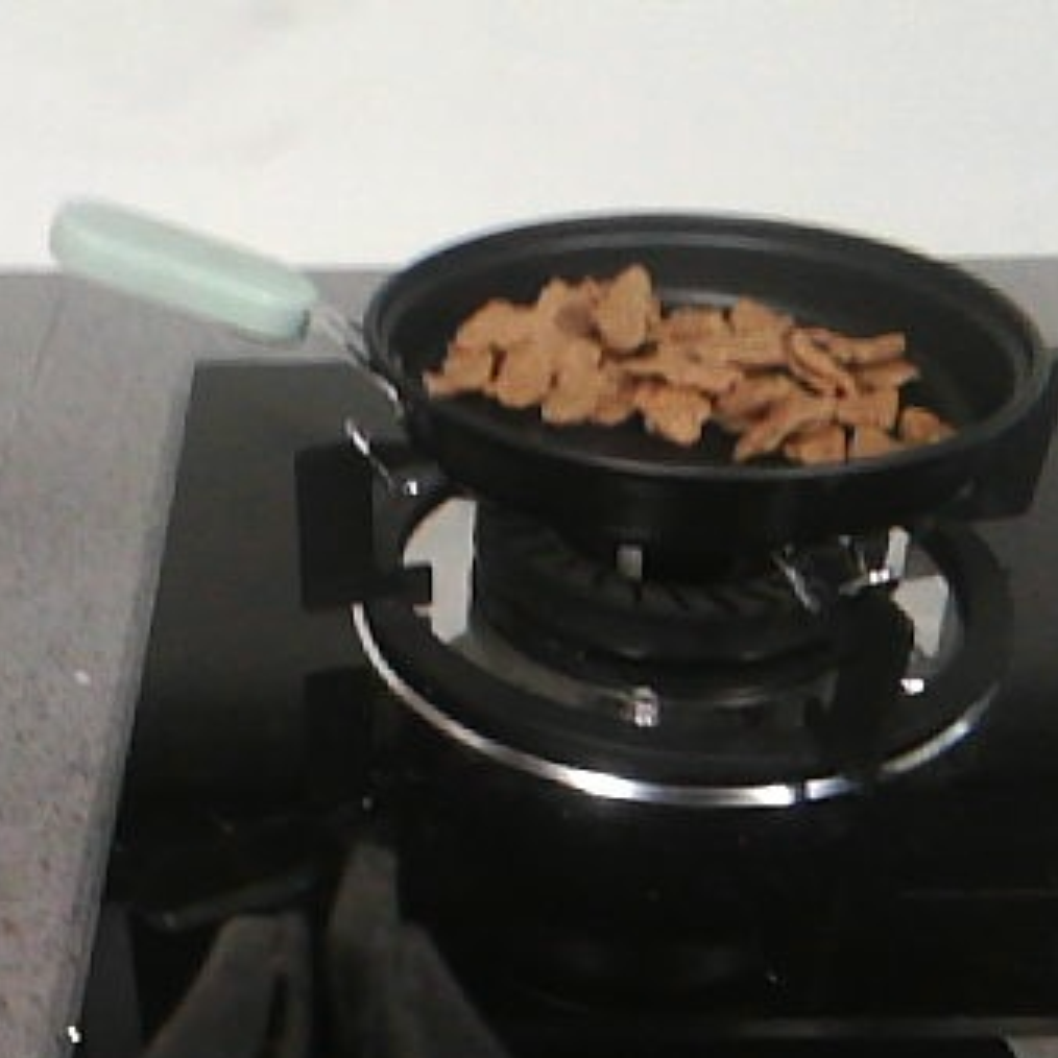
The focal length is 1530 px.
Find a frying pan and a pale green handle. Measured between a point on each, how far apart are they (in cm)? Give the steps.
Frying pan: at (599, 483), depth ≈ 33.1 cm
Pale green handle: at (120, 248), depth ≈ 35.6 cm
Offset across the image ≈ 12.1 cm
Depth offset = 35.6 - 33.1 = 2.5 cm
Total distance = sqrt(offset across the image^2 + depth offset^2) = sqrt(12.1^2 + 2.5^2) = 12.4 cm
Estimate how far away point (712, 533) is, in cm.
33.2
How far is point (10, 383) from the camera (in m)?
0.569
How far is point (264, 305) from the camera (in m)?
0.361
